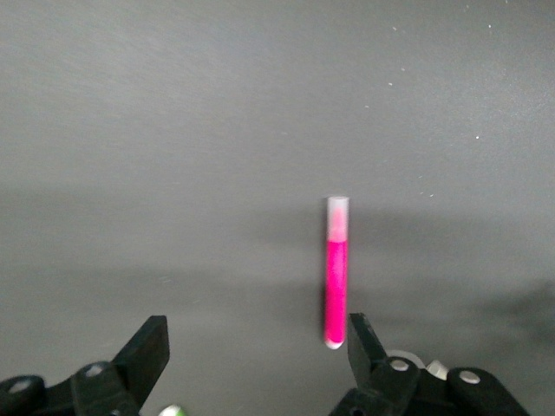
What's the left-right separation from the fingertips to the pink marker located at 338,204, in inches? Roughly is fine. 2 inches right.
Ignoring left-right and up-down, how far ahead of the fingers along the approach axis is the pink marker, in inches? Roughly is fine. 5 inches.
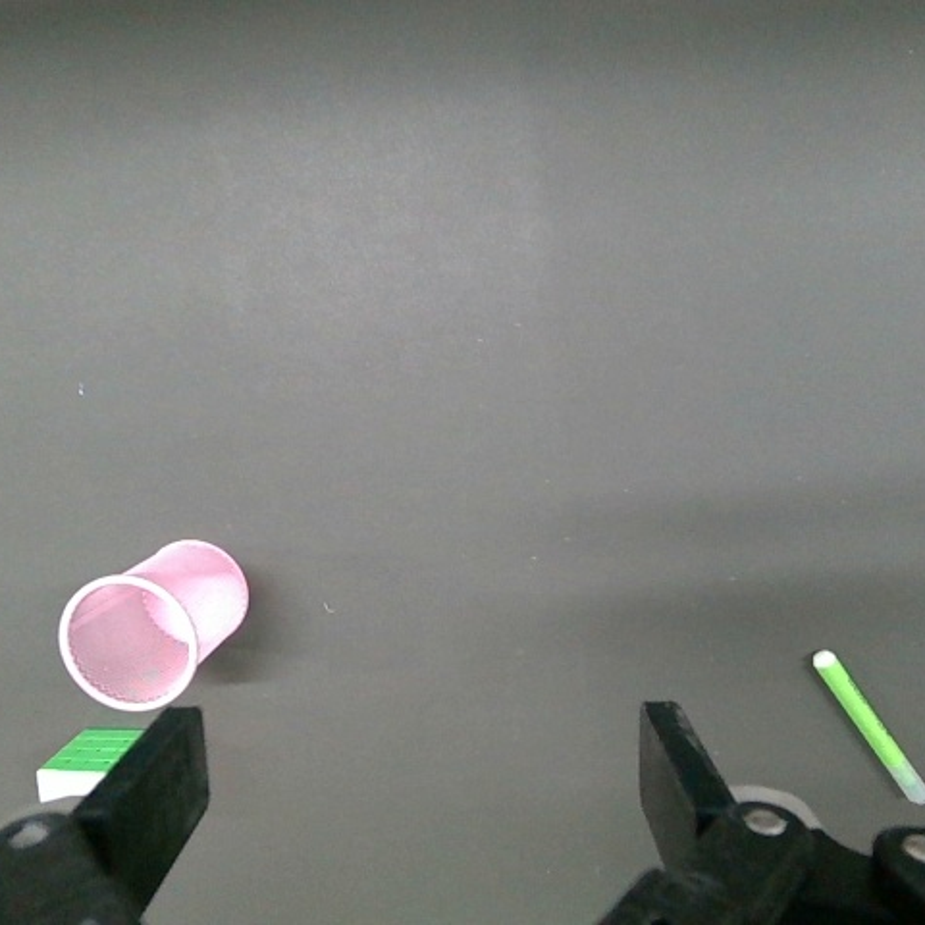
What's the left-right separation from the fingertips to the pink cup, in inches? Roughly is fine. 9 inches left.
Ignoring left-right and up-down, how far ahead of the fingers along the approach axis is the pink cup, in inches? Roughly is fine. 14 inches.
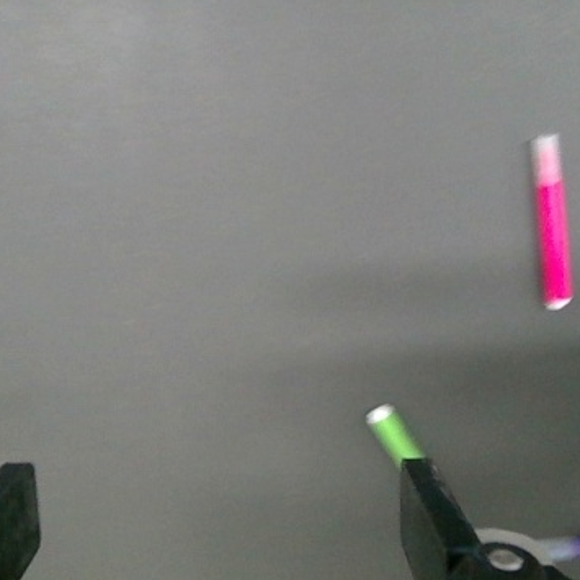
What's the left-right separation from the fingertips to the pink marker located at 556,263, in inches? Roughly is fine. 9 inches right.
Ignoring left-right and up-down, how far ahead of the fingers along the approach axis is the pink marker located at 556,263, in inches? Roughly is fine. 13 inches.
